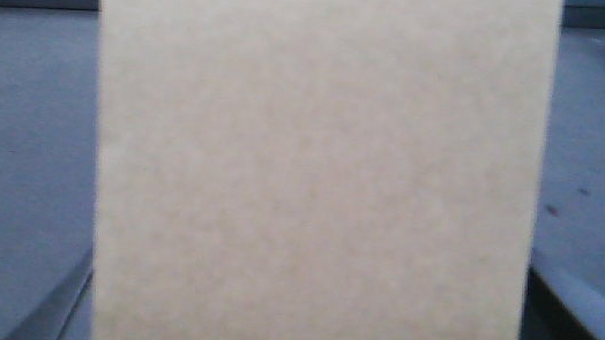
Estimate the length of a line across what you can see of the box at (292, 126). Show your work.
True size ≈ 6.2 cm
Edges: (98, 121), (544, 133)
Size in the image = sqrt((544 - 98)^2 + (133 - 121)^2) = 446 px
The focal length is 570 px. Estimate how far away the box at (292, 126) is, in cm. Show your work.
Depth = focal length * true size / size in the image = 570 * 6.2 / 446 = 7.9 cm
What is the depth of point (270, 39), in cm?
7.8
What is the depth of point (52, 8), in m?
1.01
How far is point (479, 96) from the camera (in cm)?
7.8
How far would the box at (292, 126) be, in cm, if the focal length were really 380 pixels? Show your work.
Depth = focal length * true size / size in the image = 380 * 6.2 / 446 = 5.3 cm
